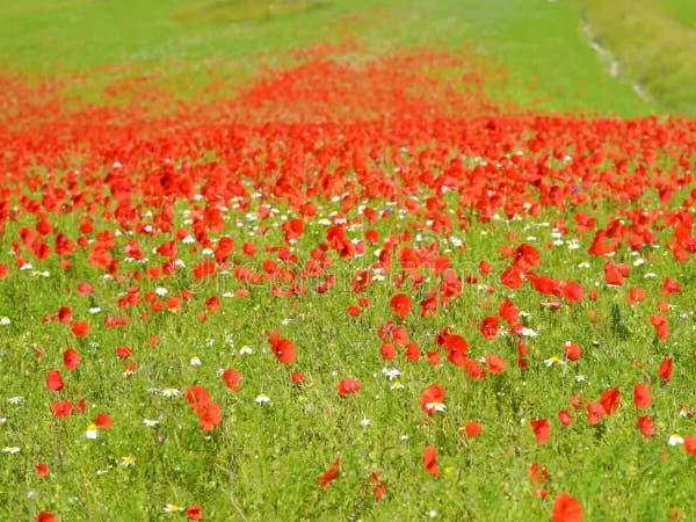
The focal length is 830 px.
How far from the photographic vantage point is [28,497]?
3.92 metres

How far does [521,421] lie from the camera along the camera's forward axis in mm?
4364

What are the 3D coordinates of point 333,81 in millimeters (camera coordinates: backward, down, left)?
(-27614, -5943, 480)

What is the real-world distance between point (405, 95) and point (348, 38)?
12.3m

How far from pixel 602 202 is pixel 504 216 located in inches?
47.2

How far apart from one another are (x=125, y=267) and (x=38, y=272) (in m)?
0.75

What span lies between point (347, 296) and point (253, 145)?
28.1 ft

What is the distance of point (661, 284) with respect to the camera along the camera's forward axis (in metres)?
6.45

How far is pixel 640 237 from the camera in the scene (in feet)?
22.3

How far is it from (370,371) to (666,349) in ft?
6.02

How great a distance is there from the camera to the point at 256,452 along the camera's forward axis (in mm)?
4356

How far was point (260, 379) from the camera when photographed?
5110 mm

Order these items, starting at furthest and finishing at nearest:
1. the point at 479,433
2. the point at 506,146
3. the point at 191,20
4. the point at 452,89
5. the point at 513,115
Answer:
the point at 191,20, the point at 452,89, the point at 513,115, the point at 506,146, the point at 479,433

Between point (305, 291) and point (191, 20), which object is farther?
point (191, 20)

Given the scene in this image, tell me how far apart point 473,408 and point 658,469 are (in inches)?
43.2

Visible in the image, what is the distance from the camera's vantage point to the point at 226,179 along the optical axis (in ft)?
34.3

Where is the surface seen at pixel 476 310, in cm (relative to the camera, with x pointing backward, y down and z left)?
(-571, 34, -88)

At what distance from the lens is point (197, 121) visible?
22785mm

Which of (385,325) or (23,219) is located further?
(23,219)

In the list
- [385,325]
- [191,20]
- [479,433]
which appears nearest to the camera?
[479,433]

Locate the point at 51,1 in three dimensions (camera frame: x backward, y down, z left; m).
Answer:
(-57.89, -17.97, 20.55)

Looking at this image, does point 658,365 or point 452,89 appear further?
point 452,89

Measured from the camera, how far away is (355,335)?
5597 millimetres
